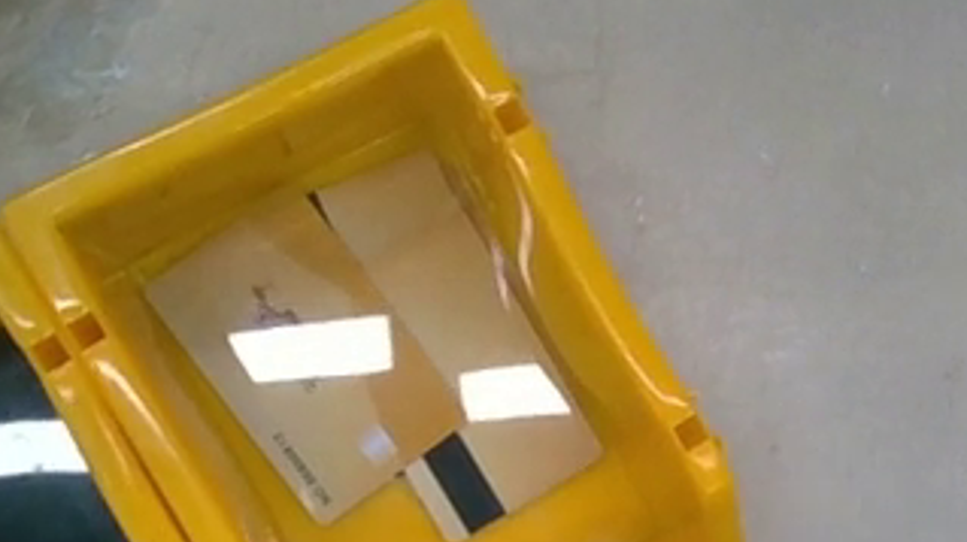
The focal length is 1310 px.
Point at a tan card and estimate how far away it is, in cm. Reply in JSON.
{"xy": [286, 325], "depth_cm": 37.5}
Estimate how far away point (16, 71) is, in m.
0.367
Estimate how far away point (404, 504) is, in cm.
38.3
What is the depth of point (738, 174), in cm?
40.4
